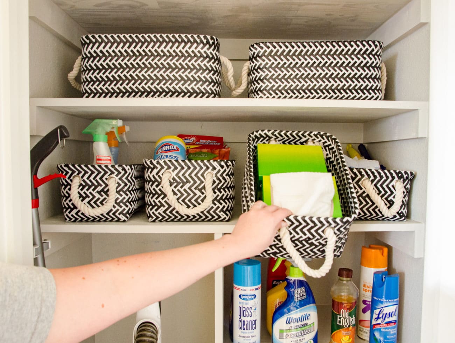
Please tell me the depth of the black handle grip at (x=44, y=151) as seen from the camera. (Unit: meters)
1.019 m.
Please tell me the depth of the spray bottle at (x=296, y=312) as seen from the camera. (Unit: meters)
1.169 m.
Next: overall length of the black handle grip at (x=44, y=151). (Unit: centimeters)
17.0 cm.
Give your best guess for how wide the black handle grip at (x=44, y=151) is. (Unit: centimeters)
3.6 cm.
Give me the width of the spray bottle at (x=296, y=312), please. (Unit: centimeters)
10.5 cm.
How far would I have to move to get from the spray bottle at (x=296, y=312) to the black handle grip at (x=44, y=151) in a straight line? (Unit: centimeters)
70.9 cm.
